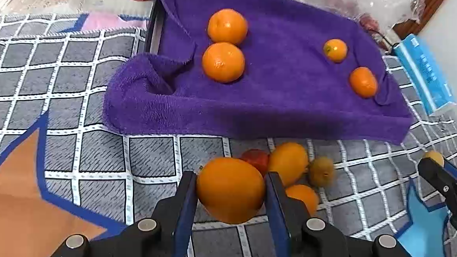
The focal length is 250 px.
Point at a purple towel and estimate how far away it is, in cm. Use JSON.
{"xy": [290, 92], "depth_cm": 26.1}
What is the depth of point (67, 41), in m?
0.22
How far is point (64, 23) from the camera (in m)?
0.23
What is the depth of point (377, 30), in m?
0.41
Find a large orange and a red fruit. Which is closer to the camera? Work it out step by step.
Large orange: pixel (230, 189), depth ≈ 10.6 cm
Red fruit: pixel (257, 155), depth ≈ 19.0 cm
Compare the depths: 10.6 < 19.0
Answer: large orange
